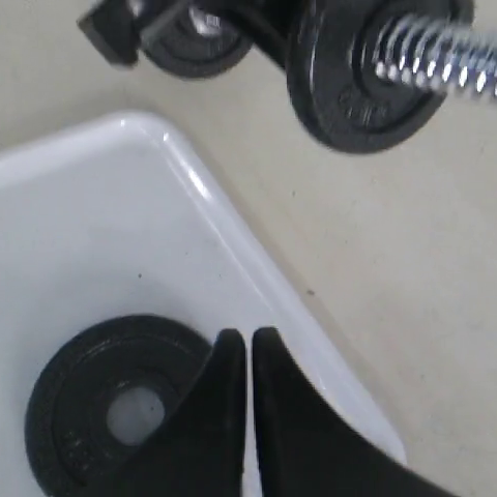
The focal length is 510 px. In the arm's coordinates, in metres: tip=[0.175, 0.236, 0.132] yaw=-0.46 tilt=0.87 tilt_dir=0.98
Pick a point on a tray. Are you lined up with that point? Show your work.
Tray: at (48, 229)
Spot straight below the gripper: (204, 438)
Gap right in the picture ≈ -0.090 m
Gap up in the picture ≈ 0.104 m
Picture right, in the arm's axes = (cos(yaw), sin(yaw)) = (cos(-0.46), sin(-0.46)) = (0.896, -0.444)
Picture up, in the arm's axes = (-sin(yaw), cos(yaw)) = (0.444, 0.896)
Move = gap right × picture right + gap up × picture up = -0.090 × (0.896, -0.444) + 0.104 × (0.444, 0.896) = (-0.034, 0.133) m
Target = tip + move = (0.175, 0.236) + (-0.034, 0.133) = (0.141, 0.369) m
Length of the move = √((-0.034)² + 0.133²) = 0.137 m
Lined up (within 0.02 m)? 0.137 ≥ 0.02, so no
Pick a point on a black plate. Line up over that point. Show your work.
Black plate: at (68, 415)
Spot straight below the gripper: (204, 438)
Gap right in the picture ≈ -0.060 m
Gap up in the picture ≈ 0.007 m
Picture right, in the arm's axes = (cos(yaw), sin(yaw)) = (cos(-0.46), sin(-0.46)) = (0.896, -0.444)
Picture up, in the arm's axes = (-sin(yaw), cos(yaw)) = (0.444, 0.896)
Move = gap right × picture right + gap up × picture up = -0.060 × (0.896, -0.444) + 0.007 × (0.444, 0.896) = (-0.051, 0.033) m
Target = tip + move = (0.175, 0.236) + (-0.051, 0.033) = (0.124, 0.269) m
Length of the move = √((-0.051)² + 0.033²) = 0.061 m
Lined up before moving (within 0.02 m)? 0.061 ≥ 0.02, so no
